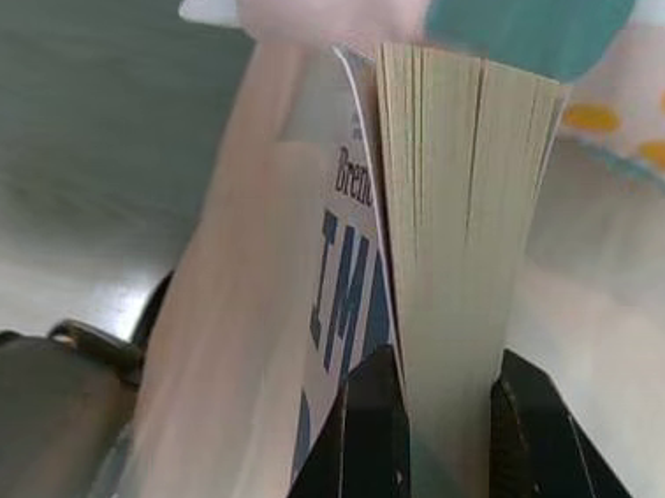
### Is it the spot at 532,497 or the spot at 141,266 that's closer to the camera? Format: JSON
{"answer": "spot at 532,497"}

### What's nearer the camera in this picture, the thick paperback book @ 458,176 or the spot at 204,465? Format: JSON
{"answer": "thick paperback book @ 458,176"}

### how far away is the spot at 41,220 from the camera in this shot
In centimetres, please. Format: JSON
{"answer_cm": 65.1}

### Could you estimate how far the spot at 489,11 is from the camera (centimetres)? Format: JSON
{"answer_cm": 18.1}

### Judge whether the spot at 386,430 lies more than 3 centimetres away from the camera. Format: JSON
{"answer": true}

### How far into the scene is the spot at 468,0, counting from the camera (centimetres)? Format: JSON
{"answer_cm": 18.2}

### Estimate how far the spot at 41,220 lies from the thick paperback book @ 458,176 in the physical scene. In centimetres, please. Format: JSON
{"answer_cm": 62.4}

